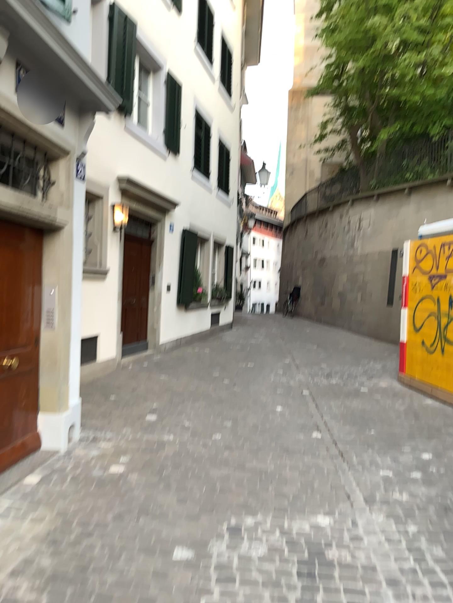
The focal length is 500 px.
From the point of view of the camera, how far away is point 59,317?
4156mm

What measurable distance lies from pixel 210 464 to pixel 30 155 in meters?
2.76

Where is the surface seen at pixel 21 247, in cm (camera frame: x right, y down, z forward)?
(-155, -39, 378)

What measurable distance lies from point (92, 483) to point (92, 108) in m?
2.99

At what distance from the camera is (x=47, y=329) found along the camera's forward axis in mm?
4133

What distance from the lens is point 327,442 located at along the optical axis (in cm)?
476

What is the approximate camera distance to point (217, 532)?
3.01m

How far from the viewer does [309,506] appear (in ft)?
11.3

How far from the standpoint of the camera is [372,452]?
4.53 metres

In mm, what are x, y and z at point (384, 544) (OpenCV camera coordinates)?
(929, 1447, 2982)

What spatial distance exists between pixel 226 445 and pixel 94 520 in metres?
1.71

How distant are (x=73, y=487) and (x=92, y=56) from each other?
3.97m

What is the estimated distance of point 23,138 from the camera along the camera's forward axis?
11.9 ft

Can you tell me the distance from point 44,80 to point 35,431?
106 inches

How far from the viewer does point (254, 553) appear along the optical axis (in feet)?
9.22

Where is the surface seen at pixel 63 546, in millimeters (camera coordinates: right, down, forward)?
(-895, 1351, 2758)

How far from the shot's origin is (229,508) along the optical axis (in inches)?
131
